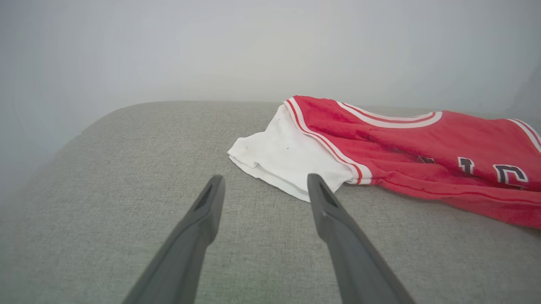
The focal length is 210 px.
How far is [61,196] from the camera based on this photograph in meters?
0.23

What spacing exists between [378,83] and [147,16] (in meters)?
0.55

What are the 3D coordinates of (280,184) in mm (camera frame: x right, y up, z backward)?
(13, -40, -218)

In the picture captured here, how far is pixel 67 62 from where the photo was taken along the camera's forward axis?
0.50m

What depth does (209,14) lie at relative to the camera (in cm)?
42.9

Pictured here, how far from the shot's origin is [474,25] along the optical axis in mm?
429

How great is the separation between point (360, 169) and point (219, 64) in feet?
1.36

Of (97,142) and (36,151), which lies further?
(36,151)

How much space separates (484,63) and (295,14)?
48.0 centimetres

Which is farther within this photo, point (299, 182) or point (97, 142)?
point (97, 142)

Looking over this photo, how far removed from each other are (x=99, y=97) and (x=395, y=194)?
71.1 centimetres

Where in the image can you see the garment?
(422, 139)

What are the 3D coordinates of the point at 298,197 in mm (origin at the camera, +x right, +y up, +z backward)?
(29, -51, -205)

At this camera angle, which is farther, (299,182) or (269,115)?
(269,115)

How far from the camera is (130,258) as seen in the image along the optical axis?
0.569ft

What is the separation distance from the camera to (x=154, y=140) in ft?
1.00

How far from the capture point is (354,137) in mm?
265

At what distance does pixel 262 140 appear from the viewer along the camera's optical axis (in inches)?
10.45
